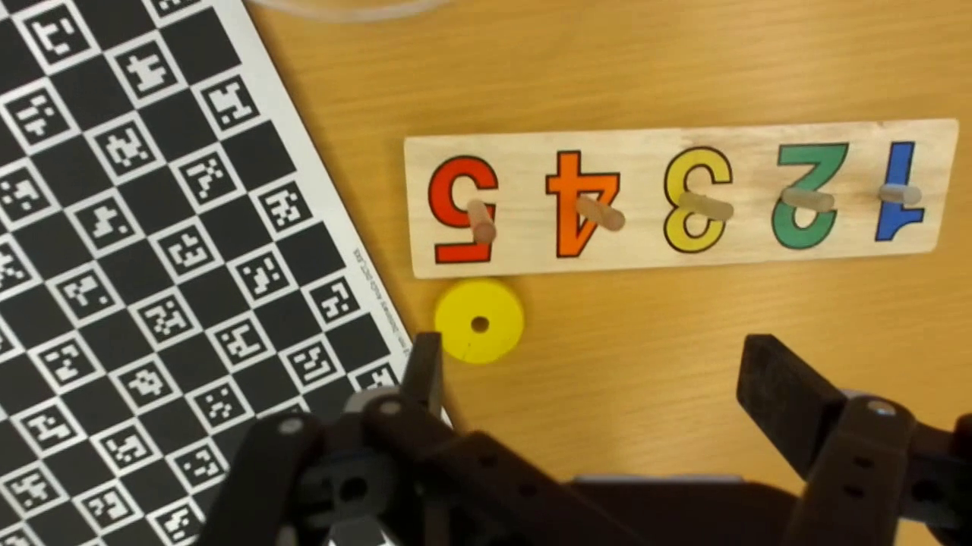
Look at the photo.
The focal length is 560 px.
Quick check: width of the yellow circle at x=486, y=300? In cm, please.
3.7 cm
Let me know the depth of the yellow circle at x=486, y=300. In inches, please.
8.8 in
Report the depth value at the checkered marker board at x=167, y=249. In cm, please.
20.7 cm
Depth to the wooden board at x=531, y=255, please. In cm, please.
21.7 cm
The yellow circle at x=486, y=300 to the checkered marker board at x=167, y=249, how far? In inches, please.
4.8 in
